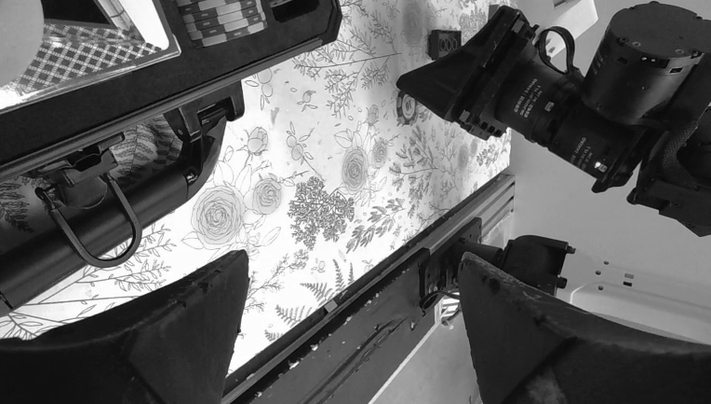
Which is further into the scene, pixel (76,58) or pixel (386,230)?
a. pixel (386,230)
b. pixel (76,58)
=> a
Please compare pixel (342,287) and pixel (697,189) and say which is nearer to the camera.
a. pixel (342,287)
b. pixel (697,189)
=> b
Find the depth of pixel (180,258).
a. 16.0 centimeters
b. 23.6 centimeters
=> b
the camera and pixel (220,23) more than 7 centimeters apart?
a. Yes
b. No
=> a
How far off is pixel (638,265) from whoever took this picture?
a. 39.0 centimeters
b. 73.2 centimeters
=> b
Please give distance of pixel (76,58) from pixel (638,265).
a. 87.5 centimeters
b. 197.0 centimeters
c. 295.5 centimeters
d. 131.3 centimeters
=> a
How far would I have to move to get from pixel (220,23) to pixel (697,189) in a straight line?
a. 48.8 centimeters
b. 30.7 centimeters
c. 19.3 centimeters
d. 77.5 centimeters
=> b
